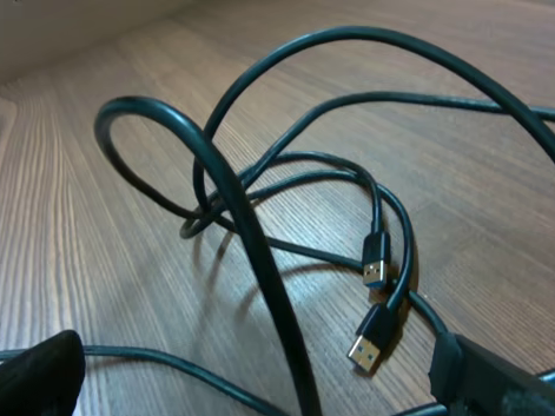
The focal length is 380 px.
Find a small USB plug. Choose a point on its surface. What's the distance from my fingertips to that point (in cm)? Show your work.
Where the fingertips would meet: pixel (262, 351), depth ≈ 9.5 cm
Small USB plug: pixel (376, 330), depth ≈ 18.1 cm
Ahead = object depth − fingertip depth = 18.1 − 9.5 = 8.6 cm
Right of the fingertips ≈ 5.4 cm
Down from the fingertips ≈ 2.2 cm
Distance = √(ahead² + right² + down²) = √(8.6² + 5.4² + 2.2²) = 10.4 cm
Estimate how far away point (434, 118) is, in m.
0.302
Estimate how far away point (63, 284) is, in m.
0.267
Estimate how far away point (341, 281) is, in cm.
21.8
